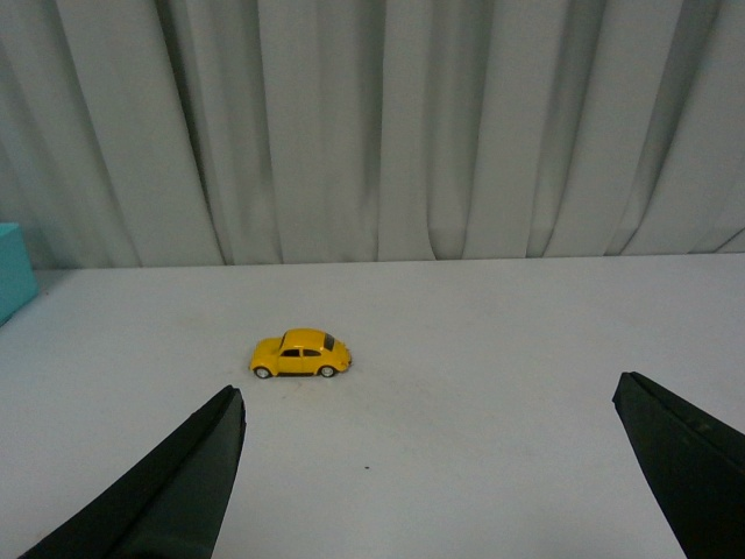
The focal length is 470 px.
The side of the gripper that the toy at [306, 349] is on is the left.
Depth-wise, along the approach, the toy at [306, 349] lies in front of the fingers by 28.5 centimetres.
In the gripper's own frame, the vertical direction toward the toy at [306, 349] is down.
